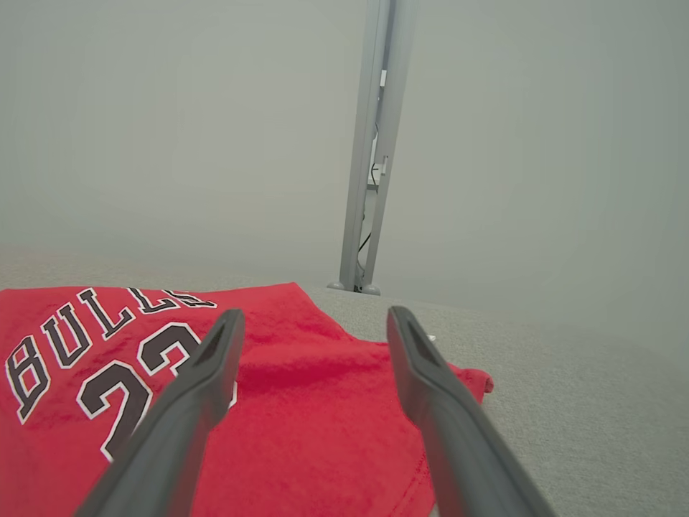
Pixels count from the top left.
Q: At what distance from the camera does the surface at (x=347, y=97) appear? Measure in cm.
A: Around 61.7 centimetres.
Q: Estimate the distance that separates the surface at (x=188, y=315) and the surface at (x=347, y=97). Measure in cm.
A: Straight line: 49.8 centimetres.
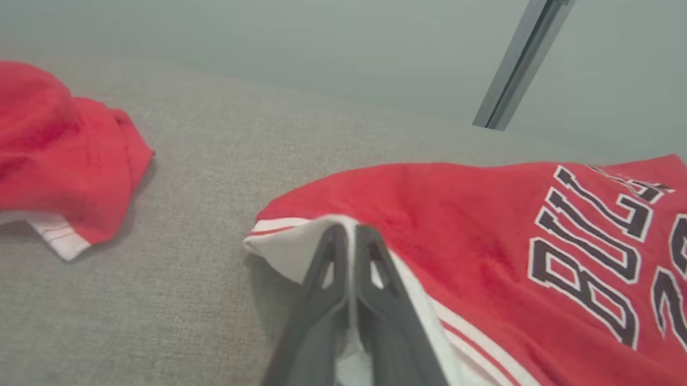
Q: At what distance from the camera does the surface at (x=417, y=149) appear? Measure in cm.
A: Around 32.0 centimetres.
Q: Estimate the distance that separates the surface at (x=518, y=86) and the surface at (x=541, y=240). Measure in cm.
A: Straight line: 56.4 centimetres.
